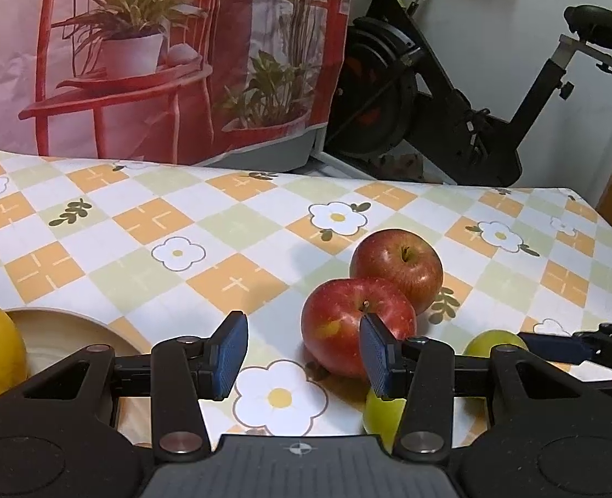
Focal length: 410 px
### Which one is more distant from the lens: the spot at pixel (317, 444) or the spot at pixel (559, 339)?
Probably the spot at pixel (559, 339).

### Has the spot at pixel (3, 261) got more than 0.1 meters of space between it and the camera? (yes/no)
yes

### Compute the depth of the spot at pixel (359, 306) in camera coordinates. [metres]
Estimated at 0.227 meters.

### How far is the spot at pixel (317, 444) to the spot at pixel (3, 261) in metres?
roughly 0.326 meters

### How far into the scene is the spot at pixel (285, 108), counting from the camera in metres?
Approximately 1.138 meters.

